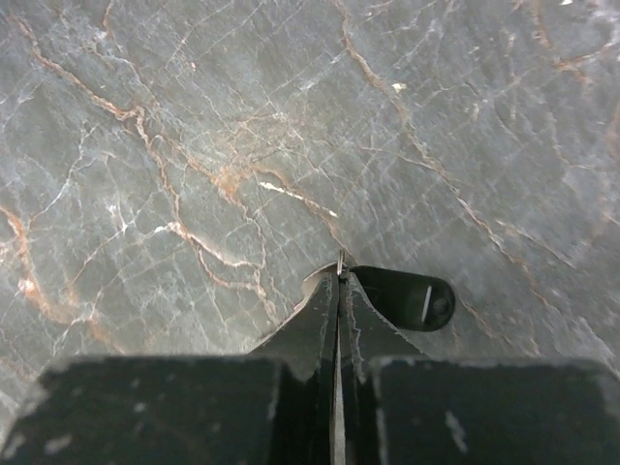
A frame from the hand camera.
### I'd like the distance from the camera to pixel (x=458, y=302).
16 centimetres

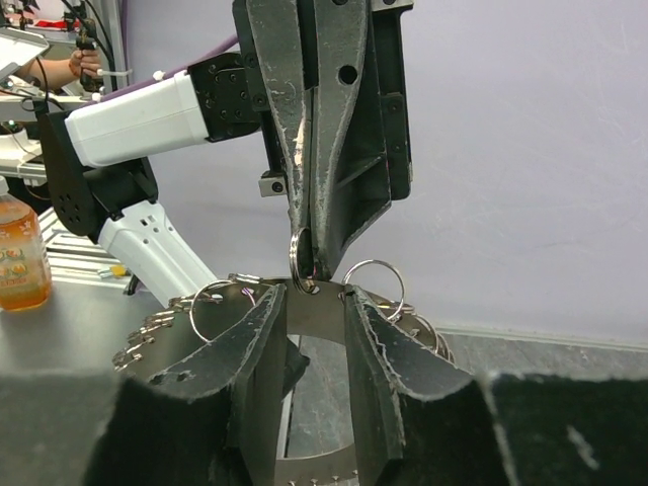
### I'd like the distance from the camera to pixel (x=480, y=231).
73 centimetres

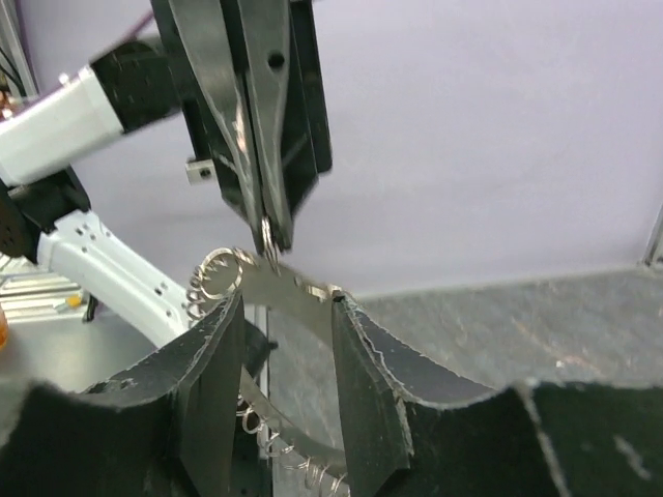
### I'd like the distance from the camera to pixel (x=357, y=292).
84 centimetres

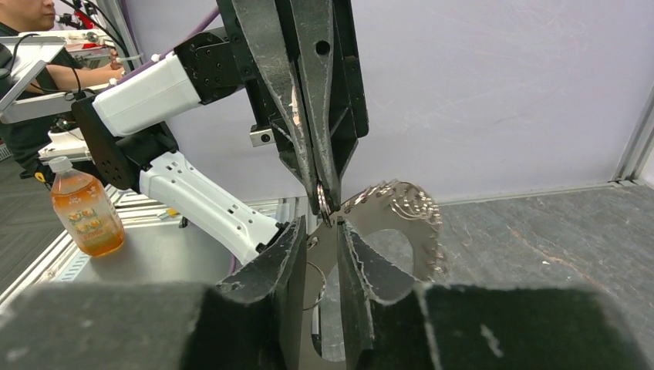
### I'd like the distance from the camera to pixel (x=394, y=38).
61 centimetres

